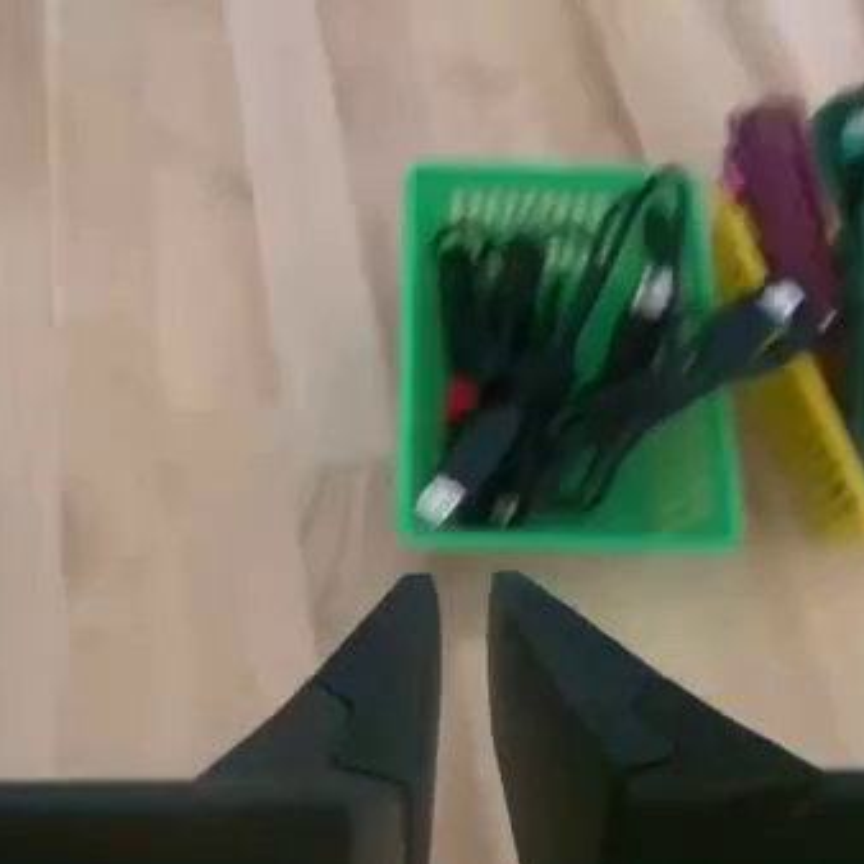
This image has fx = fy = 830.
**Tell me whether the green basket at 563,499 is left or right of the end effector.**
In the photo, the green basket at 563,499 is found to the right of the gripper.

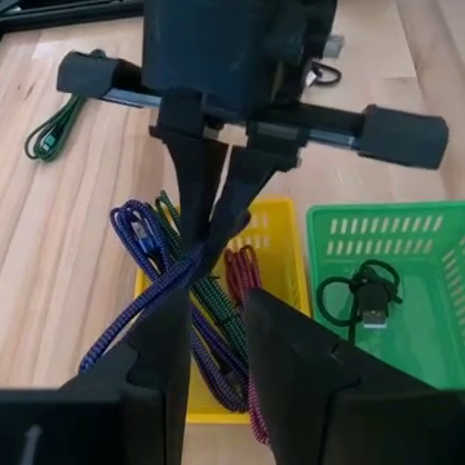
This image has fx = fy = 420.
**Tell me whether the green basket at 463,239 is left or right of the end effector.**
In the photo, the green basket at 463,239 is found to the right of the gripper.

